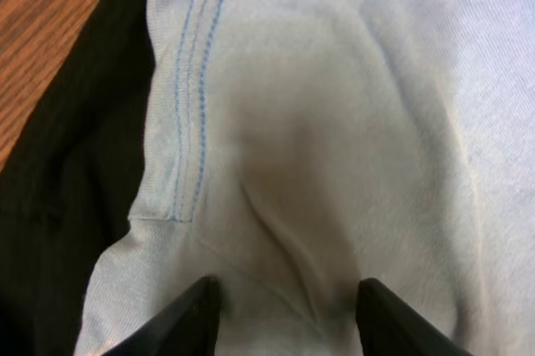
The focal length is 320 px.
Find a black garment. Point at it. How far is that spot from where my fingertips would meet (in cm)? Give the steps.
Where the fingertips would meet: pixel (286, 294), depth ≈ 9.5 cm
Black garment: pixel (57, 202), depth ≈ 10.3 cm
Ahead = object depth - fingertip depth = 10.3 - 9.5 = 0.8 cm
Right of the fingertips ≈ -7.4 cm
Down from the fingertips ≈ -2.7 cm
Distance = sqrt(ahead^2 + right^2 + down^2) = sqrt(0.8^2 + (-7.4)^2 + (-2.7)^2) = 7.9 cm
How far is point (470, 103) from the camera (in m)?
0.103
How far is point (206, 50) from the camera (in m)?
0.098
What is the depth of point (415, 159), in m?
0.103
